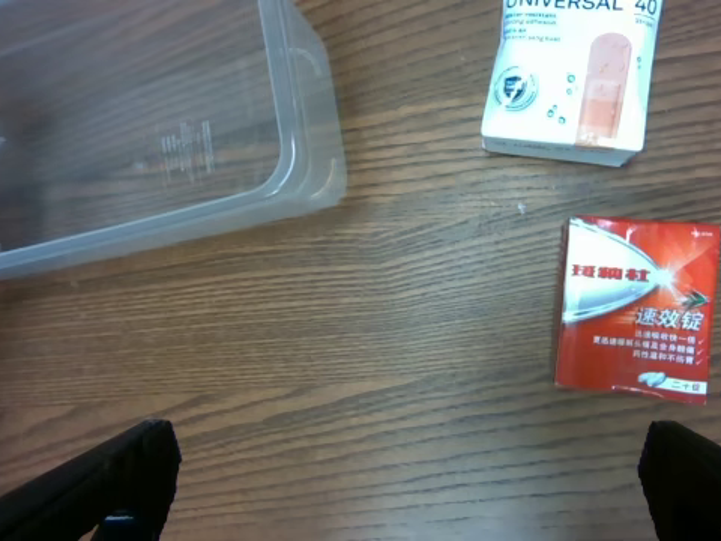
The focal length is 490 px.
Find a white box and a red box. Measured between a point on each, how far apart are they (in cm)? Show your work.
White box: pixel (565, 111), depth: about 23.8 cm
Red box: pixel (639, 272), depth: about 23.6 cm
Difference across the image: about 8.6 cm
Depth difference = 23.8 - 23.6 = 0.2 cm
Straight-line distance = sqrt(difference across the image^2 + depth difference^2) = sqrt(8.6^2 + 0.2^2) = 8.6 cm
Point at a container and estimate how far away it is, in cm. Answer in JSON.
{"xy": [138, 111], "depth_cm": 34.0}
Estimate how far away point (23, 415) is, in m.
0.366
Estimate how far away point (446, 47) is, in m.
0.289
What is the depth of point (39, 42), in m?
0.360
